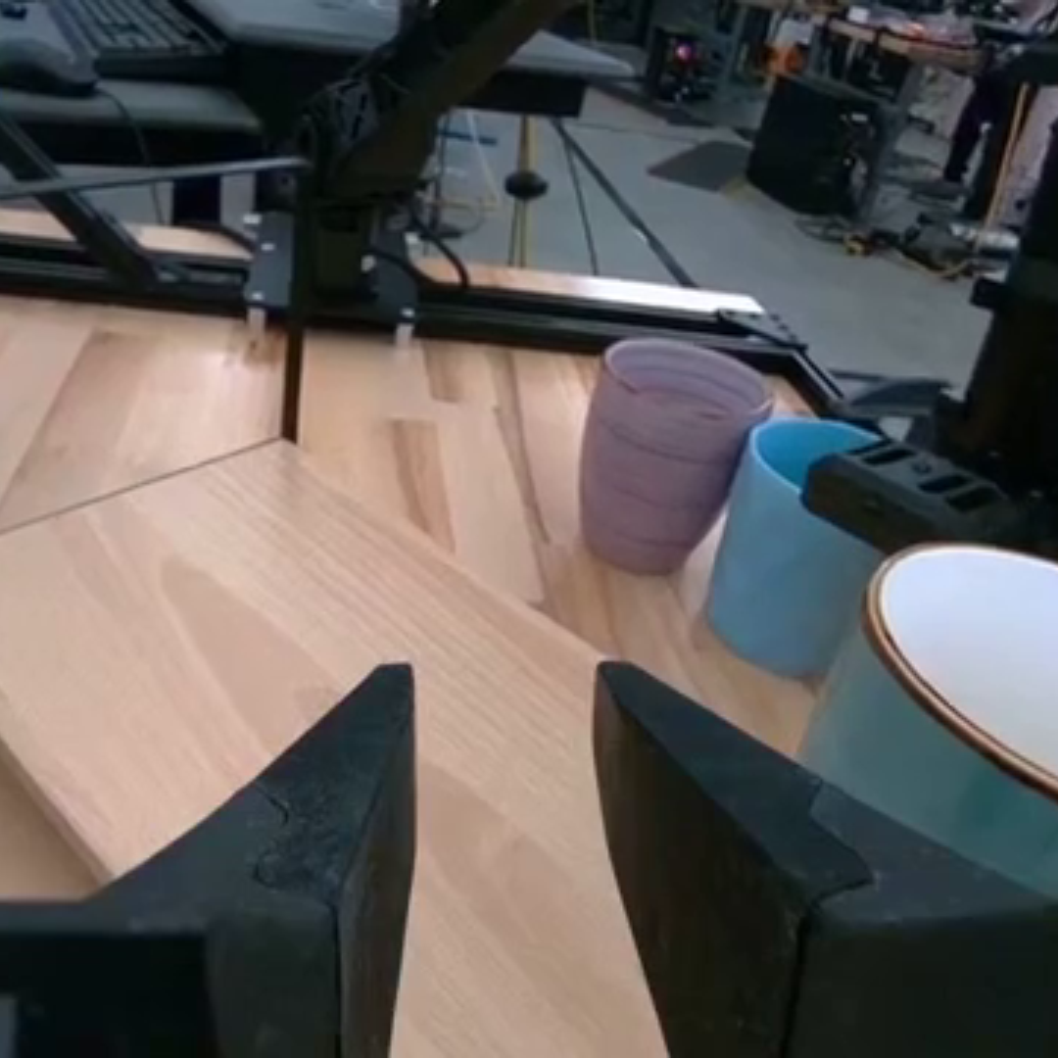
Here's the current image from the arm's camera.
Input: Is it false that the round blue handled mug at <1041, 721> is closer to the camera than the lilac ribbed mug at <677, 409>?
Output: no
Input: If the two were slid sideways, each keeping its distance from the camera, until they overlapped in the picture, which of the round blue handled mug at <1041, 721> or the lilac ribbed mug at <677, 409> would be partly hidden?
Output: the lilac ribbed mug
